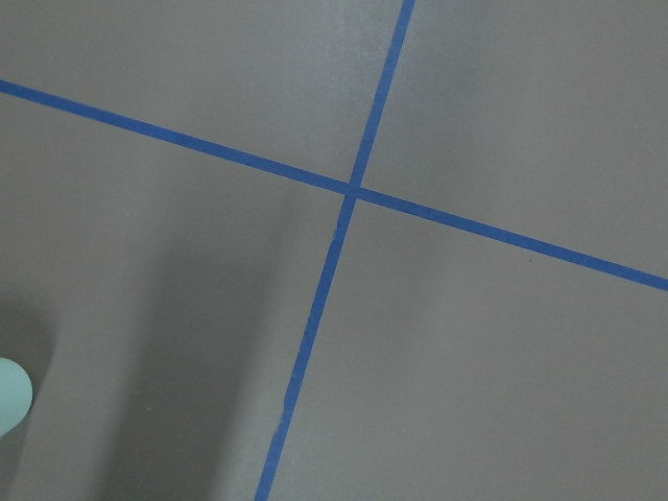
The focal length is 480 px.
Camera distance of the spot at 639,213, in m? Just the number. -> 0.42
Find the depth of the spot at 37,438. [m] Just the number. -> 0.37
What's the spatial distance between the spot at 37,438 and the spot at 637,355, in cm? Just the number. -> 49
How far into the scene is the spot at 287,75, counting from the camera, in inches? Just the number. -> 16
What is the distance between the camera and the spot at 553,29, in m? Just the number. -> 0.43
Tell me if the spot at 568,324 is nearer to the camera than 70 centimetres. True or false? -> True.
